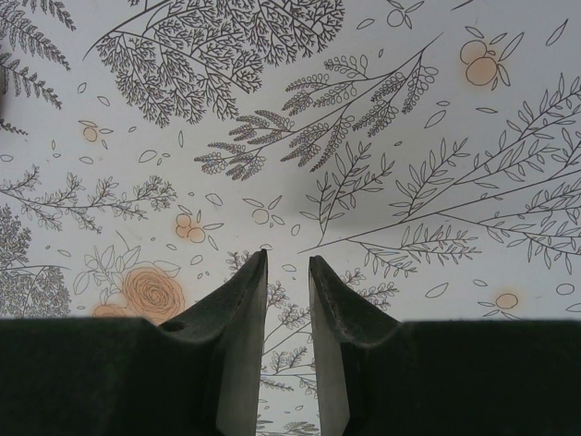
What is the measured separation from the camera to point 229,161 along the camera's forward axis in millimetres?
166

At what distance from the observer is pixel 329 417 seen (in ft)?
0.266

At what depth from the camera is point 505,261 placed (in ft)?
0.501

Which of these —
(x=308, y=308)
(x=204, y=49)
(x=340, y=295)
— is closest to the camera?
(x=340, y=295)

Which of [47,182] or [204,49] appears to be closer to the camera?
[204,49]

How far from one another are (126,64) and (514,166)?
16.9 cm

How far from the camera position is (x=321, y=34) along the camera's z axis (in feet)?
0.454

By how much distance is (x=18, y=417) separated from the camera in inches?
1.19

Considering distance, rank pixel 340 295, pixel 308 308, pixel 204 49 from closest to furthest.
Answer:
pixel 340 295 → pixel 204 49 → pixel 308 308

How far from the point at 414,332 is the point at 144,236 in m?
0.181

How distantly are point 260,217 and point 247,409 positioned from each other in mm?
93

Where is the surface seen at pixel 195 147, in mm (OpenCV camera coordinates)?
(-44, -33, 168)

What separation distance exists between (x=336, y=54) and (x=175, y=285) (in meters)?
0.143

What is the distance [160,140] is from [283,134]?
2.37 inches

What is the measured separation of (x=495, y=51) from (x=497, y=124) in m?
0.026

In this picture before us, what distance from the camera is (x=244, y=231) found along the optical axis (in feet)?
0.582

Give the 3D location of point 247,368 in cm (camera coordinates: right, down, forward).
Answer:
(-1.1, 3.9, 9.4)

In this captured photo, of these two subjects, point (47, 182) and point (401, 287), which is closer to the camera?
point (401, 287)

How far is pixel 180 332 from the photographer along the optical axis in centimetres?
7.0

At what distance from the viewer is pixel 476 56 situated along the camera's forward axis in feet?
0.424

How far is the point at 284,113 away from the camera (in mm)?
153

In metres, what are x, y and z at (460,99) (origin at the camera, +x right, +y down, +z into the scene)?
(0.064, -0.045, 0.135)
